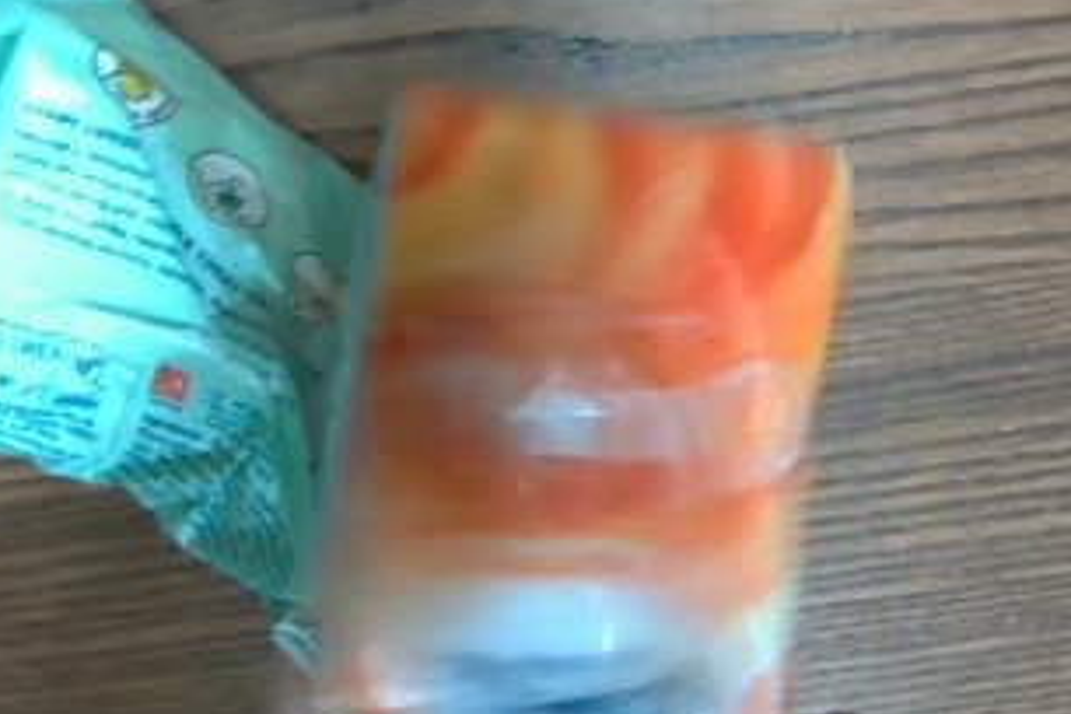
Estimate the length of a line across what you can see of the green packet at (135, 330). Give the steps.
Actual span ≈ 6.4 cm
Endpoints: (59, 473), (255, 109)
Span in the image = √((255 - 59)² + (473 - 109)²) = 413 px
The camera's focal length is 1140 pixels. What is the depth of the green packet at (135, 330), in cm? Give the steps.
Distance from the camera = focal length · actual span / span in the image = 1140 · 6.4 / 413 = 17.7 cm
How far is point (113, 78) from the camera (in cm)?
15.4
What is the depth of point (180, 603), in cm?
20.8
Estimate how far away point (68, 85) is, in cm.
15.4
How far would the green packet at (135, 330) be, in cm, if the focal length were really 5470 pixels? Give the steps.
Distance from the camera = focal length · actual span / span in the image = 5470 · 6.4 / 413 = 84.8 cm
